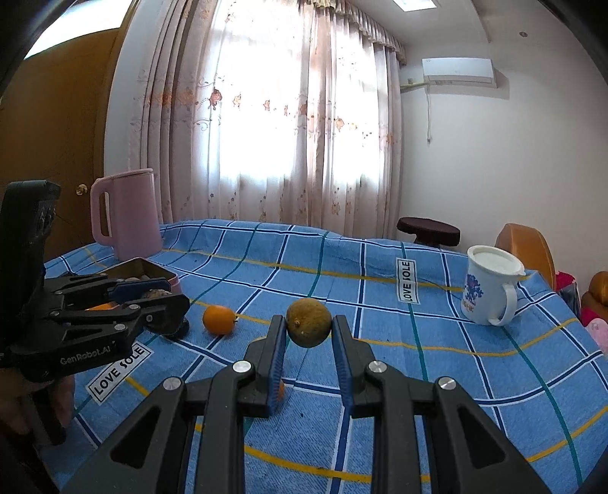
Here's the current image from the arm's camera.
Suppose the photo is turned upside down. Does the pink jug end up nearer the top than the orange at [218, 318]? no
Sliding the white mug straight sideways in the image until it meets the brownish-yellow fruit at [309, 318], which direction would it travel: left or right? left
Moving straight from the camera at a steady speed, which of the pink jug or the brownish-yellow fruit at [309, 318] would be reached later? the pink jug
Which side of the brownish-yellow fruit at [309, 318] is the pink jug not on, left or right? right
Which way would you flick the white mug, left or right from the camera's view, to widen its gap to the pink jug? right
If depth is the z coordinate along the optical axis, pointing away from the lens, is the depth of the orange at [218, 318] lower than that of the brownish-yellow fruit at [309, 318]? no
